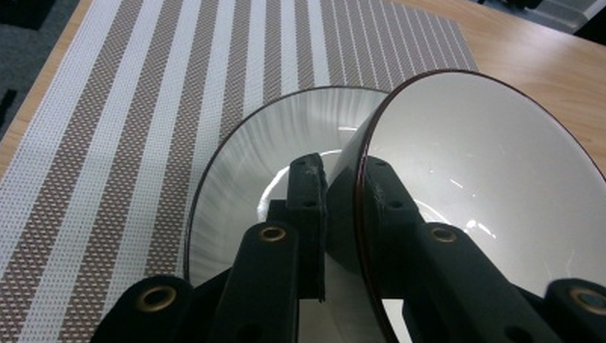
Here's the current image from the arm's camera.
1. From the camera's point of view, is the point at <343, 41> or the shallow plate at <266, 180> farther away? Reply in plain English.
The point at <343, 41> sits farther back.
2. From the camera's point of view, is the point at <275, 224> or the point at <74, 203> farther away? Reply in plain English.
The point at <74, 203> sits farther back.
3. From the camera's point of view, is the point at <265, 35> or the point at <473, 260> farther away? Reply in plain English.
The point at <265, 35> sits farther back.
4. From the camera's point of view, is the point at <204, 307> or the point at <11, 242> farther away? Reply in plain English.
The point at <11, 242> sits farther back.
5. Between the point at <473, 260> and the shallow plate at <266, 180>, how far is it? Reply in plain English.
Around 11 centimetres, point to point.
